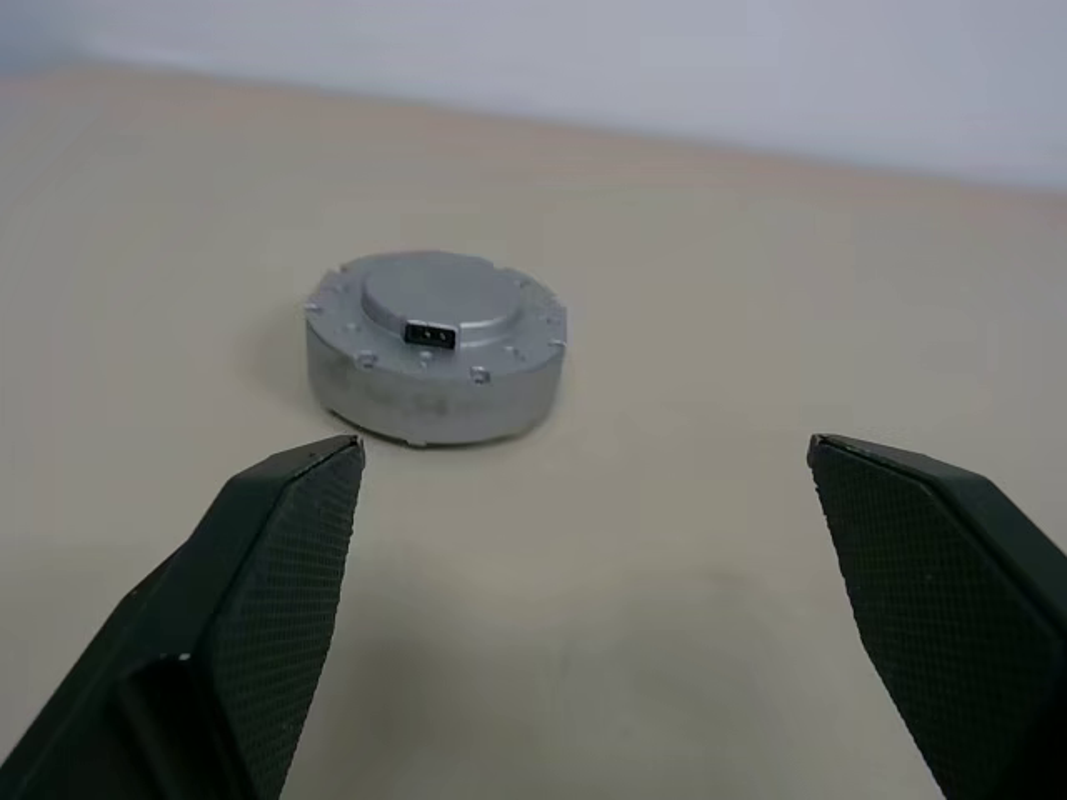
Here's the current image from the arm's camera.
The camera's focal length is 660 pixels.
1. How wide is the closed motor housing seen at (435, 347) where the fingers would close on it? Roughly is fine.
8 centimeters
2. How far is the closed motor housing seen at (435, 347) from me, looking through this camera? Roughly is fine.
19 centimeters
